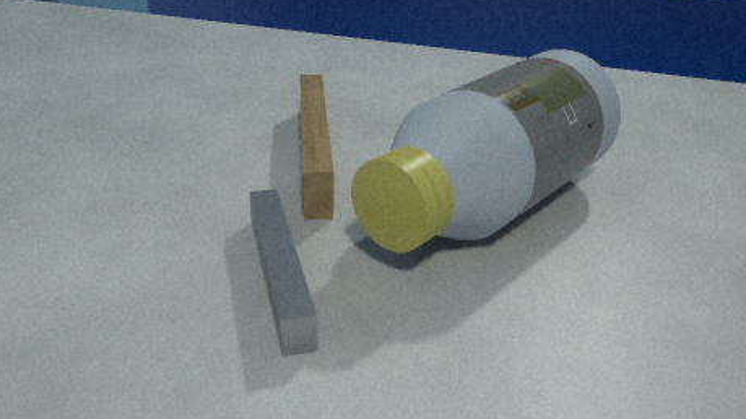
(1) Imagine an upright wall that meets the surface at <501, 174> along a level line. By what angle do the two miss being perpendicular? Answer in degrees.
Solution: 72
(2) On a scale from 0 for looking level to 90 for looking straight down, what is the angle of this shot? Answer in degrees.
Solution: 29
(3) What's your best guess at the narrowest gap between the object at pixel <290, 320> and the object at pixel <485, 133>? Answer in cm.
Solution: 2.1
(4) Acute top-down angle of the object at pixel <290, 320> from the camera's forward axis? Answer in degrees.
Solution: 17
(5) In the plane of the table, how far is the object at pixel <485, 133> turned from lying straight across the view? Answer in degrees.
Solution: 50
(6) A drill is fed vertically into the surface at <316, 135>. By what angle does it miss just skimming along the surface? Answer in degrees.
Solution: 90
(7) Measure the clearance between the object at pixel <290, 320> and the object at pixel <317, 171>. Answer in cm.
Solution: 0.9
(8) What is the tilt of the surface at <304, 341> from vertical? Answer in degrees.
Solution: 0
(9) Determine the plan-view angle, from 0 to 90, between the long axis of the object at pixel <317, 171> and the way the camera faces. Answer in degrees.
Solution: 7
